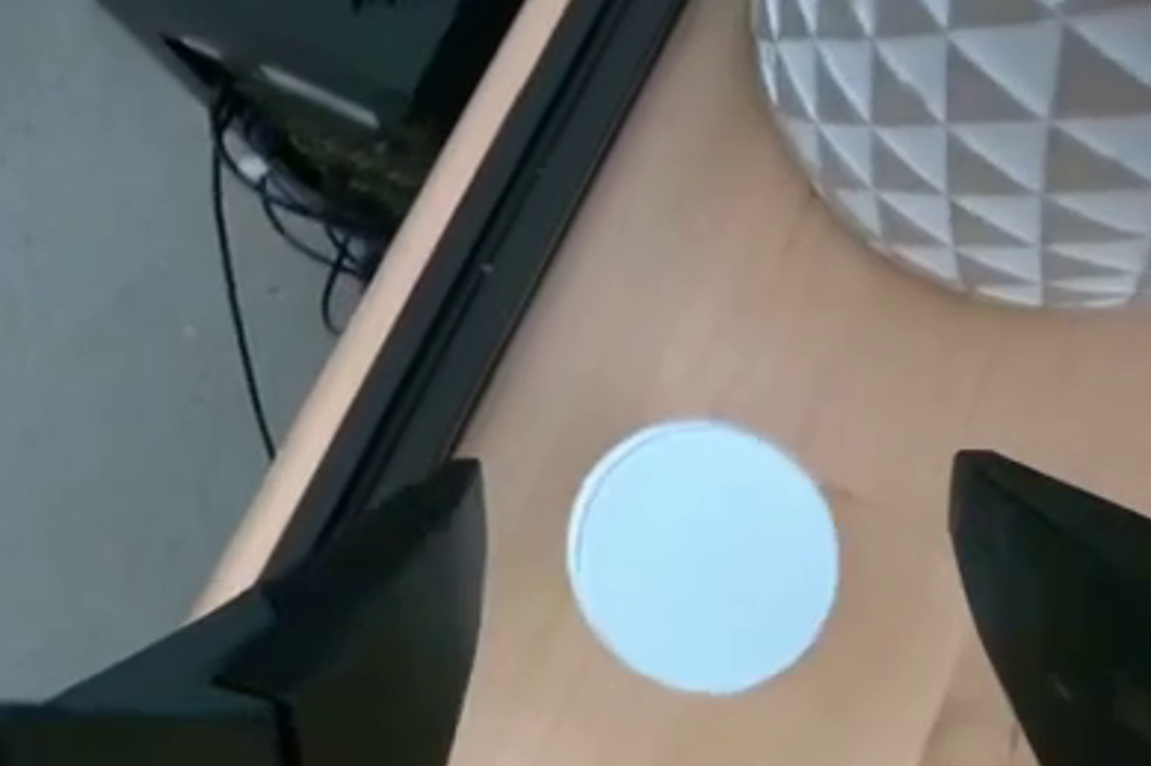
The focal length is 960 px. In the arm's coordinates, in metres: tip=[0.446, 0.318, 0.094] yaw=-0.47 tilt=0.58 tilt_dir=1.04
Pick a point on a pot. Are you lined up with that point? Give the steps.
Pot: at (1060, 72)
Where the gripper would land: (693, 493)
Offset right in the image ≈ 0.043 m
Offset up in the image ≈ 0.050 m
Image right, in the arm's axes = (cos(yaw), sin(yaw)) = (cos(-0.47), sin(-0.47)) = (0.892, -0.453)
Image up, in the arm's axes = (-sin(yaw), cos(yaw)) = (0.453, 0.892)
Move = offset right * image right + offset up * image up = 0.043 * (0.892, -0.453) + 0.050 * (0.453, 0.892) = (0.061, 0.025) m
Goal = tip + move = (0.446, 0.318) + (0.061, 0.025) = (0.507, 0.343) m
Distance to move = sqrt(0.061^2 + 0.025^2) = 0.066 m
Lined up (within 0.02 m)? 0.066 >= 0.02, so no
